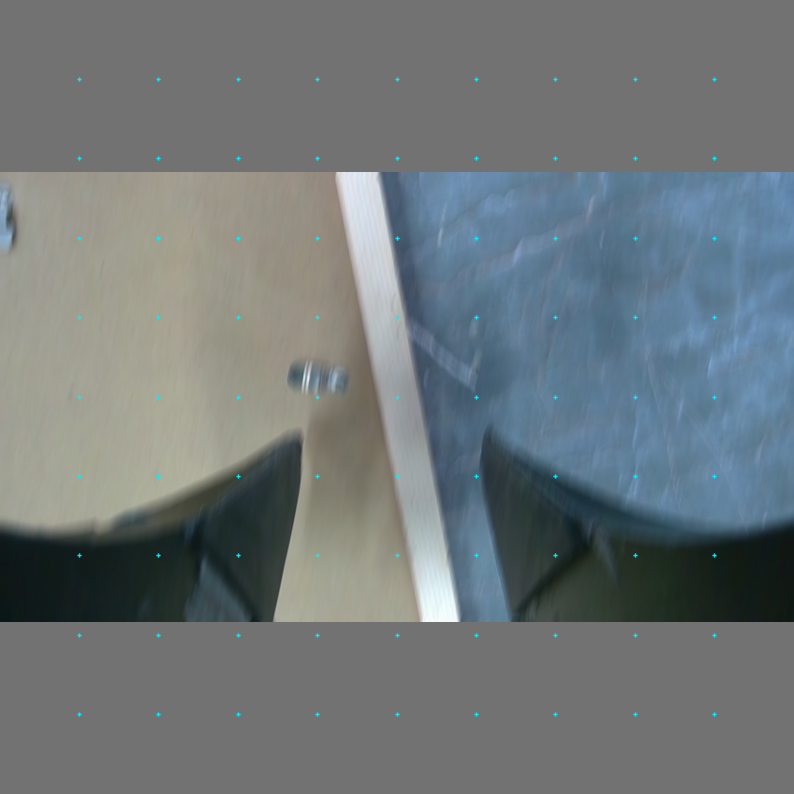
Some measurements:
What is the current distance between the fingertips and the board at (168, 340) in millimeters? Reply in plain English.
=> Estimated at 98 millimeters.
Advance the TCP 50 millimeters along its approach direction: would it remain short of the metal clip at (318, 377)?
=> nope
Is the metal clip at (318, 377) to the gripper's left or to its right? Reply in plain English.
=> Left, judging by the image.
